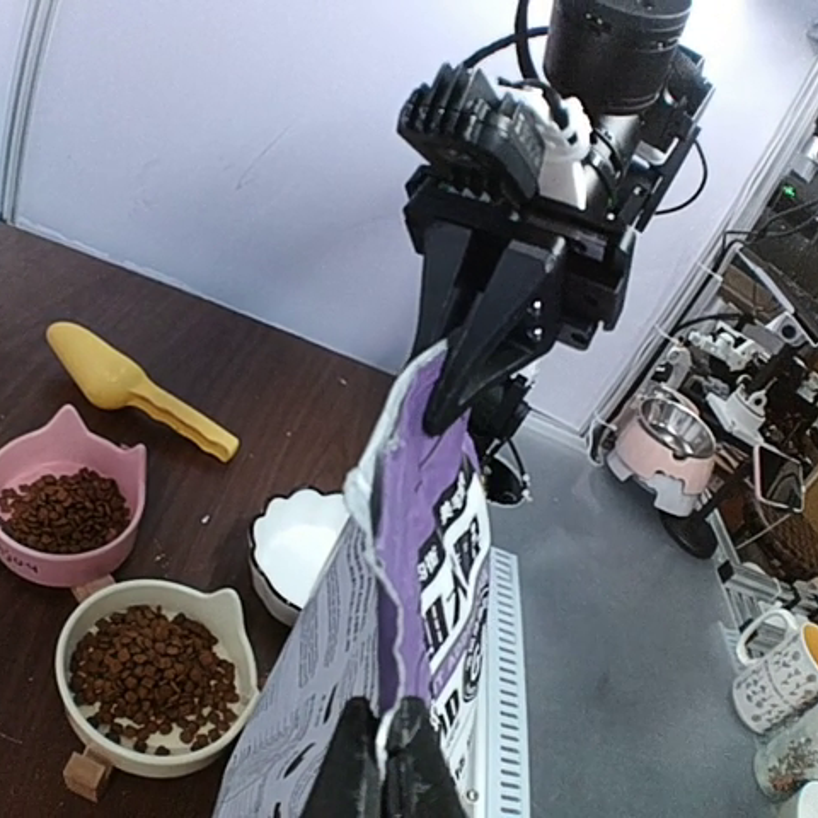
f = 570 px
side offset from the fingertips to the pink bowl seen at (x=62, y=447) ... 25.9 centimeters to the left.
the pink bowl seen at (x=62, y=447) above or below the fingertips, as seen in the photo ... Above.
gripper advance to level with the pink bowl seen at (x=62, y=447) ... 30.7 centimeters.
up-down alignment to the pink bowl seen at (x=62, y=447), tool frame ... 9.9 centimeters down.
